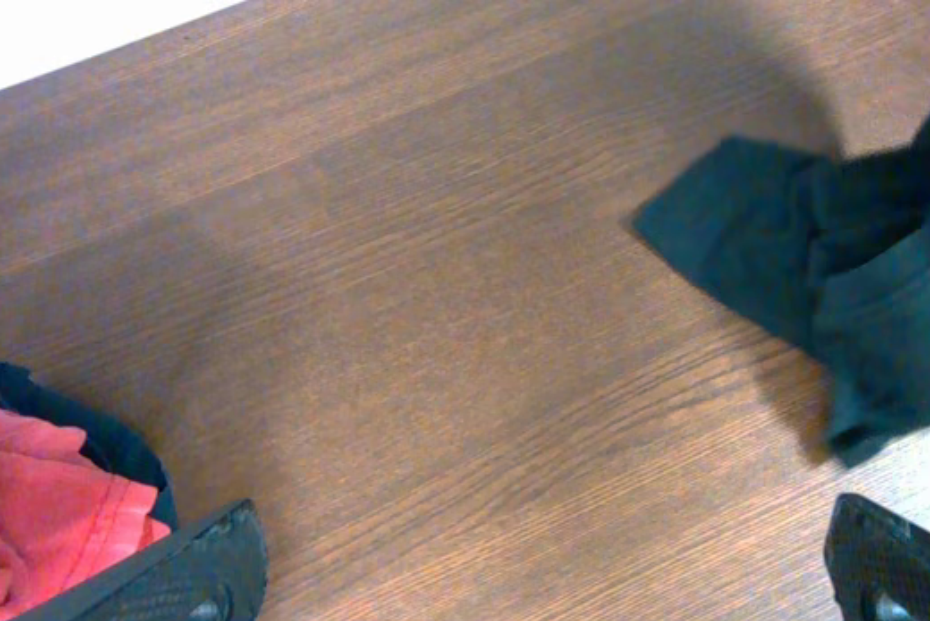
> To slip past the dark garment near (920, 258) without contact, should the gripper travel along the right or left part of the frame? Return JSON.
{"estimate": "left"}
> For the part of the dark garment near (920, 258) to be kept by the crop, which half of the frame should be trimmed off, right or left? Return JSON.
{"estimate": "left"}
